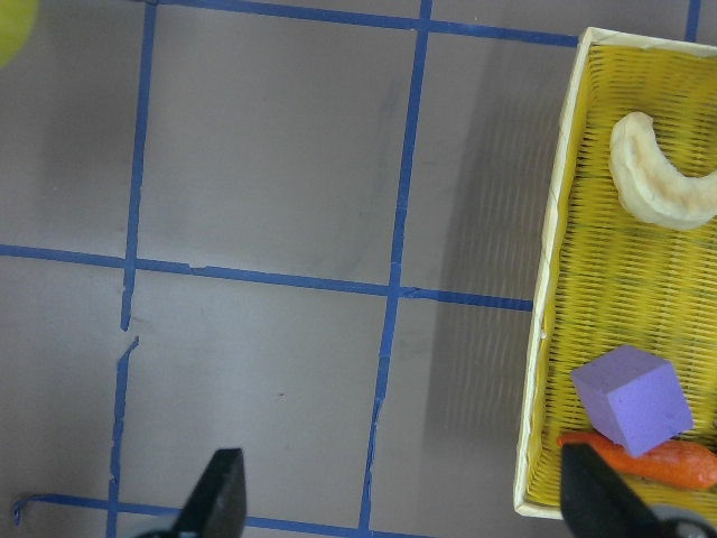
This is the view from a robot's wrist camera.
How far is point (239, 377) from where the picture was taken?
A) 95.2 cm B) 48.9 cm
B)

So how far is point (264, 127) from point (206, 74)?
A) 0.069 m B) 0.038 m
A)

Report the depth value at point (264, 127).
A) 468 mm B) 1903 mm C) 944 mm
A)

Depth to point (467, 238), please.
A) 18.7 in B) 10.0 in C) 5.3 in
A)

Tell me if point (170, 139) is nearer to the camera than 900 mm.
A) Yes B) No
A)

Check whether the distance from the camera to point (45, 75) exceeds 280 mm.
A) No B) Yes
B)

